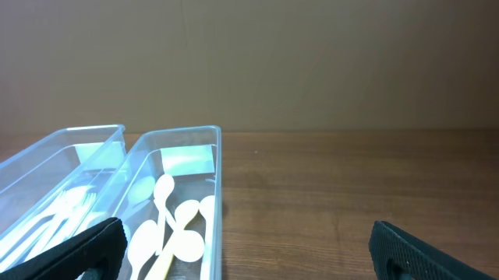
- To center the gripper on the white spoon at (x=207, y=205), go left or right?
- I'm going with left.
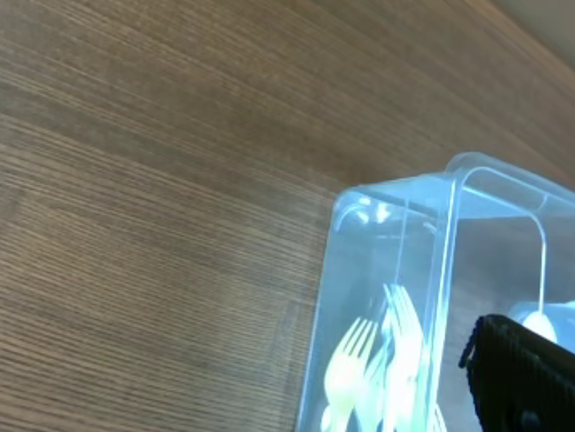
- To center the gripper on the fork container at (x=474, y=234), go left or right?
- I'm going with right.
